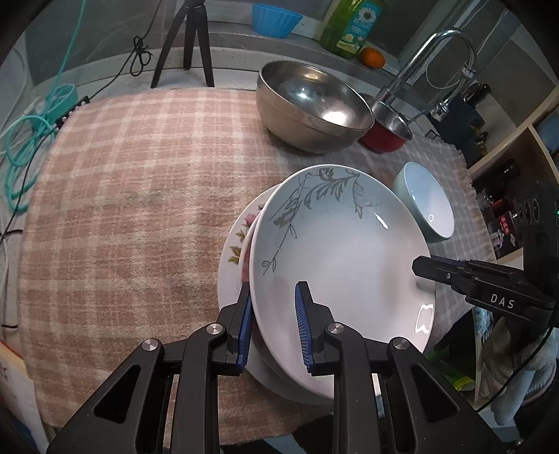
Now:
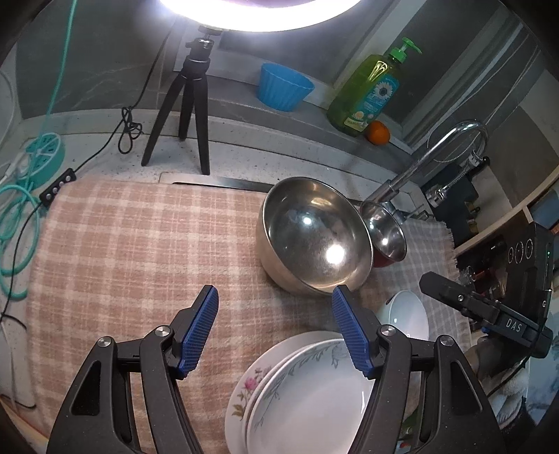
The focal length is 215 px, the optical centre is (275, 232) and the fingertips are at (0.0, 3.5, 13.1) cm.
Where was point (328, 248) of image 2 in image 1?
[329, 112]
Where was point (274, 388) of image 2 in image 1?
[288, 216]
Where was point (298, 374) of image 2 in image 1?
[317, 210]
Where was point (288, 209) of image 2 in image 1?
[283, 80]
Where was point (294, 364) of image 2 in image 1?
[309, 191]
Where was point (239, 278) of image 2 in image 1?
[243, 140]
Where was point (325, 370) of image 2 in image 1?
[348, 216]
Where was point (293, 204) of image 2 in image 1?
[288, 76]
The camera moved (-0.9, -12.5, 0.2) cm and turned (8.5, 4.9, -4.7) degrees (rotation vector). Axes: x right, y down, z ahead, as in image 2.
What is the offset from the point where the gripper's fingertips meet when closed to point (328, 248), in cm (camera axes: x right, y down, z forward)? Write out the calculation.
Match in image 1: (329, 112)
Lens distortion: too large to triangulate
Depth by eye ≈ 27.0 cm
Right of the camera ≈ 6.8 cm
Down from the camera ≈ 2.2 cm
From the fingertips = (right, down, depth) - fingertips = (6.8, 2.2, 27.0) - (0.0, 3.5, 13.1) = (6.8, -1.3, 13.9) cm
Would the fingertips close on that exact spot? no
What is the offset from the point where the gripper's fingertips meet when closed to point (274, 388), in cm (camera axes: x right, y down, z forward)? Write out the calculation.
Match in image 1: (288, 216)
Lens distortion: too large to triangulate
Depth by eye ≈ 15.4 cm
Right of the camera ≈ -0.1 cm
Down from the camera ≈ 13.9 cm
From the fingertips = (right, down, depth) - fingertips = (-0.1, 13.9, 15.4) - (0.0, 3.5, 13.1) = (-0.1, 10.4, 2.3) cm
Would the fingertips close on that exact spot? no
